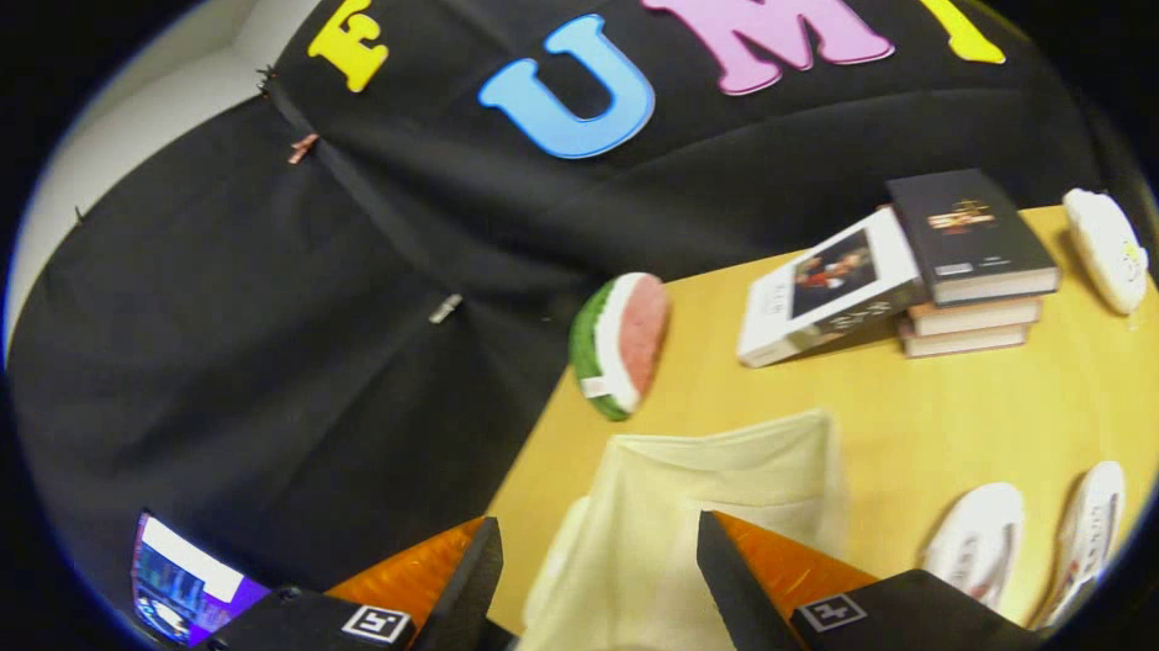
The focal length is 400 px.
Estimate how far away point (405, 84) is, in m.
0.59
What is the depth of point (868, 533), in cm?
28.0
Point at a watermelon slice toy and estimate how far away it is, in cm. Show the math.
Position in the image: (622, 343)
Opposite edges: (571, 332), (657, 354)
Span in the image = √((657 - 571)² + (354 - 332)²) = 89 px
Physical span ≈ 13.7 cm
Depth = focal length · physical span / span in the image = 400 · 13.7 / 89 = 61.6 cm
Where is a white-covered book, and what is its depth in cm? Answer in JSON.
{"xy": [827, 287], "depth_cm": 43.4}
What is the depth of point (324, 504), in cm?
59.0
